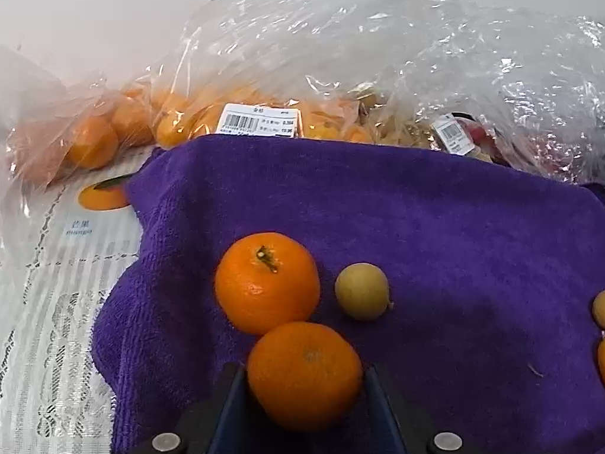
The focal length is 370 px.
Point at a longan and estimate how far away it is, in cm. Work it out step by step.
Location: (361, 293)
Opposite edges: (355, 263), (369, 321)
Span in pixels = sqrt((369 - 355)^2 + (321 - 263)^2) = 60 px
Physical span: about 2.5 cm
Depth = focal length * physical span / span in pixels = 370 * 2.5 / 60 = 15.4 cm
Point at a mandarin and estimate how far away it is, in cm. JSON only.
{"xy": [305, 376], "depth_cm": 10.2}
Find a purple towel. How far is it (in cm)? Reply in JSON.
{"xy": [431, 236], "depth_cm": 21.1}
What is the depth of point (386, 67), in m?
0.270
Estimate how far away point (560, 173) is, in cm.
27.3
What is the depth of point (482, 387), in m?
0.144
